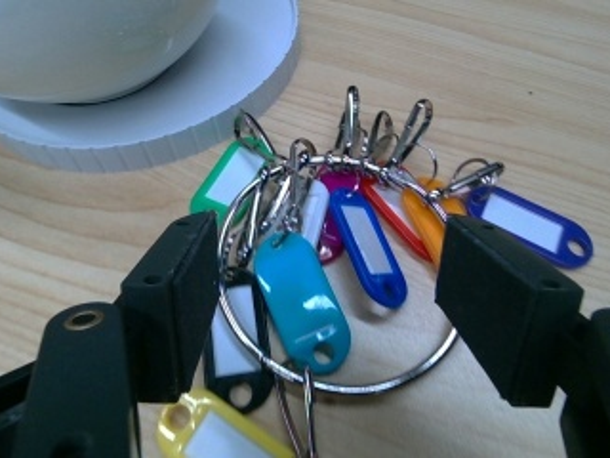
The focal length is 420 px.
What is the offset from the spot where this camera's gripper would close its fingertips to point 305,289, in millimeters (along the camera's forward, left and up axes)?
(23, 6, -11)

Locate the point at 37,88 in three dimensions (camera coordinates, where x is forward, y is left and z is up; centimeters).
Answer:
(13.8, 9.2, 4.8)

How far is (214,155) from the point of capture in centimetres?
17.8

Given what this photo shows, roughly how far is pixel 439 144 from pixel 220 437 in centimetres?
14.3

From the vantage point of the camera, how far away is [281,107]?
0.632 ft

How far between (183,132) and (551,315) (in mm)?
144

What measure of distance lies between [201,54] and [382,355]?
154mm

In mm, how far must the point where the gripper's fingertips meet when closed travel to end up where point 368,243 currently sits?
37

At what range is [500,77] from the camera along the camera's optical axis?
204 millimetres

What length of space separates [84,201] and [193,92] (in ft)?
0.212

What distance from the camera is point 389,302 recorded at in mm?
136

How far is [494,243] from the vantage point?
0.277ft

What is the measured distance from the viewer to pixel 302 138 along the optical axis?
0.184 meters

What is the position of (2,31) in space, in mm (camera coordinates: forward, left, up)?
(115, 86, 56)

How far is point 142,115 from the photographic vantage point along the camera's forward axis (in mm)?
172

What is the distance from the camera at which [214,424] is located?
12.0 centimetres

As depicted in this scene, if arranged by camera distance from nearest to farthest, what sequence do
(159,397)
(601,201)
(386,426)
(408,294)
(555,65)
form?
(159,397) < (386,426) < (408,294) < (601,201) < (555,65)

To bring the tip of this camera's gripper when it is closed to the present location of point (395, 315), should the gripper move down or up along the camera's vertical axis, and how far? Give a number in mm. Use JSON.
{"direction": "down", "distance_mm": 21}

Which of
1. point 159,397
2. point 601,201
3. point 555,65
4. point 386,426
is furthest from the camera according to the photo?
point 555,65

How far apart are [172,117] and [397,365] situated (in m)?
0.130

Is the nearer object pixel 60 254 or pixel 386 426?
pixel 386 426

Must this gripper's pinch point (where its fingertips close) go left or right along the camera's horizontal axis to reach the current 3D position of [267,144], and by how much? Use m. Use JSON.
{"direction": "left", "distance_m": 0.022}

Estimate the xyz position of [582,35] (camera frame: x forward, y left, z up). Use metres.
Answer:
(0.221, -0.146, 0.102)

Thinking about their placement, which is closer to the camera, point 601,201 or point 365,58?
point 601,201

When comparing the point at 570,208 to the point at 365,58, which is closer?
the point at 570,208

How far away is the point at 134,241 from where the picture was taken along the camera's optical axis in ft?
0.516

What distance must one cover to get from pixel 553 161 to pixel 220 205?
0.142 m
